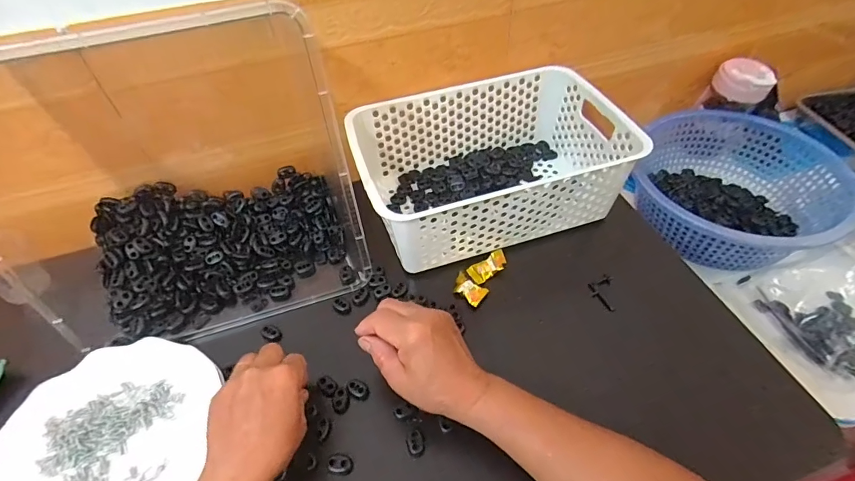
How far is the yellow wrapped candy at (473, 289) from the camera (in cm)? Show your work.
Edge pixels: (455, 279), (483, 299)
Real size ≈ 3.8 cm
Apparent size = √((483 - 455)² + (299 - 279)²) = 34 px
Focal length ≈ 430 px
Distance from the camera = focal length · real size / apparent size = 430 · 3.8 / 34 = 48.1 cm
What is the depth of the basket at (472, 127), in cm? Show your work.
Edge pixels: (372, 207), (642, 129)
Real size ≈ 35.0 cm
Apparent size = √((642 - 372)² + (207 - 129)²) = 281 px
Distance from the camera = focal length · real size / apparent size = 430 · 35.0 / 281 = 53.6 cm
